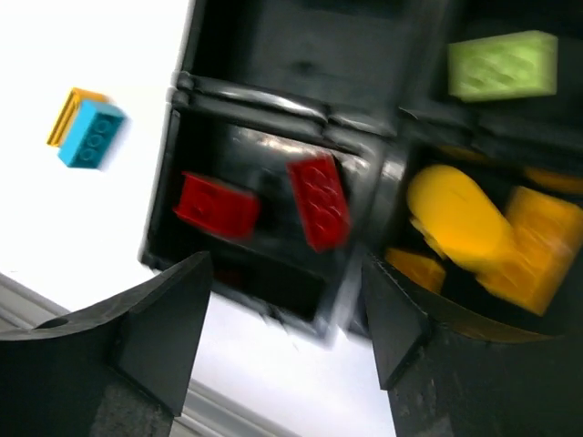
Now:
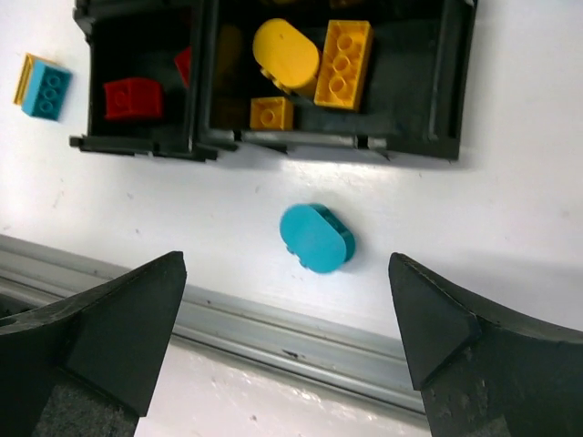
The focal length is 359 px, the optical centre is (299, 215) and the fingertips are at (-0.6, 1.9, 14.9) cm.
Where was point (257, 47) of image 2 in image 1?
[416, 195]
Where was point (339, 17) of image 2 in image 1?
[534, 188]
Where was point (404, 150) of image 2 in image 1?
out of view
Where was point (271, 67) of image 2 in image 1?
[432, 227]
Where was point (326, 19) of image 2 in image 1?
[513, 180]
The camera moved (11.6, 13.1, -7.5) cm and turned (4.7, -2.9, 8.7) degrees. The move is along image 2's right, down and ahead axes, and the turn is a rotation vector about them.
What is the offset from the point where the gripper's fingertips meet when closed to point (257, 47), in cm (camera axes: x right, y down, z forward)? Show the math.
Same point in image 1: (416, 195)
Lens distortion: small
Without the rotation = (416, 195) rotated by (-4.7, 2.9, -8.7) degrees = (434, 205)
Shift in x = 434 − 257 = 177 px
Pixels from centre = 434 − 299 = 135 px
Depth = (focal length × move right − pixels from centre × move ahead) ÷ shift = (359 × 11.6 − 135 × (-7.5)) ÷ 177 = (4164.4 − (-1012.5)) ÷ 177 = 5176.9 ÷ 177 = 29.2 cm
Right of the camera ≈ -3.5 cm
Down from the camera ≈ -13.8 cm
Offset = (right, down, depth) − fingertips = (-3.5, -13.8, 29.2) − (-0.6, 1.9, 14.9) = (-2.9, -15.7, 14.3) cm
Between the fingers? no
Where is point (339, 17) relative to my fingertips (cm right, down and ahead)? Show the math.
Same point in image 1: (534, 188)
Lens distortion: small
Without the rotation = (534, 188) rotated by (-4.7, 2.9, -8.7) degrees = (554, 179)
Shift in x = 554 − 339 = 215 px
Pixels from centre = 554 − 299 = 255 px
Depth = (focal length × move right − pixels from centre × move ahead) ÷ shift = (359 × 11.6 − 255 × (-7.5)) ÷ 215 = (4164.4 − (-1912.5)) ÷ 215 = 6076.9 ÷ 215 = 28.3 cm
Right of the camera ≈ 3.2 cm
Down from the camera ≈ -15.9 cm
Offset = (right, down, depth) − fingertips = (3.2, -15.9, 28.3) − (-0.6, 1.9, 14.9) = (3.8, -17.8, 13.4) cm
Between the fingers? no
